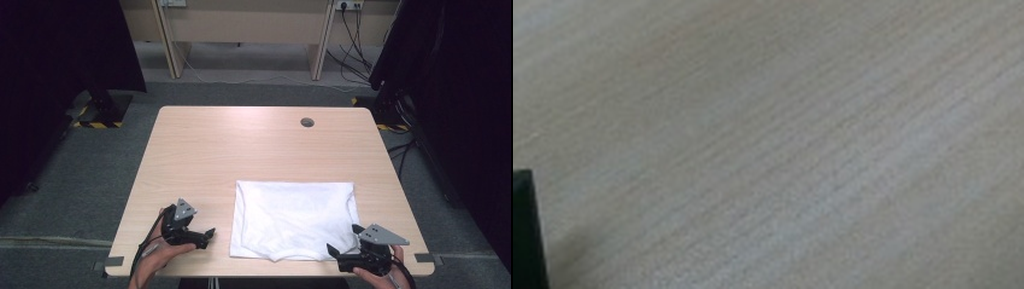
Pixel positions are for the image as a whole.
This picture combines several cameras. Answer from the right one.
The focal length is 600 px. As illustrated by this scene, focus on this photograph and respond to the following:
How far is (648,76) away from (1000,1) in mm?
74

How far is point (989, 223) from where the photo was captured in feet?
0.336

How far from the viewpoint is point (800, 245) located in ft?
0.333

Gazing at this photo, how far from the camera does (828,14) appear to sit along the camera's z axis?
0.124 meters

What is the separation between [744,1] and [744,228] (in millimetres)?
50

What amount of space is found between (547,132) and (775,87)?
43 mm

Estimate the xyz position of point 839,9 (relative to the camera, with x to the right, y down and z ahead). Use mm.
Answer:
(15, -28, 125)

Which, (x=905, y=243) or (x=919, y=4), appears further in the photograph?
(x=919, y=4)

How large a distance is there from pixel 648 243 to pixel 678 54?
0.039m

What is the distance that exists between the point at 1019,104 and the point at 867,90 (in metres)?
0.029

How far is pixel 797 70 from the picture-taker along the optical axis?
11.8 cm

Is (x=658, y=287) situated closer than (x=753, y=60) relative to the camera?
Yes

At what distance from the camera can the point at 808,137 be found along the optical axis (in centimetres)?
11.1

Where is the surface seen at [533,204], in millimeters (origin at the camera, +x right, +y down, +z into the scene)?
(-32, 8, 83)

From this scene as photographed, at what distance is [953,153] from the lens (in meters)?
0.109

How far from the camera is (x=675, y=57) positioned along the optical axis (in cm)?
12.0

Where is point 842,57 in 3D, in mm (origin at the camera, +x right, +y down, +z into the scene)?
(15, -17, 119)

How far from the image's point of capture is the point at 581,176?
0.355 feet

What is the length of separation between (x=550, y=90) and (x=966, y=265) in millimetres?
83

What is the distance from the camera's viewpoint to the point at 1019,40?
12.0 cm

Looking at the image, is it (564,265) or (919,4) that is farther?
(919,4)
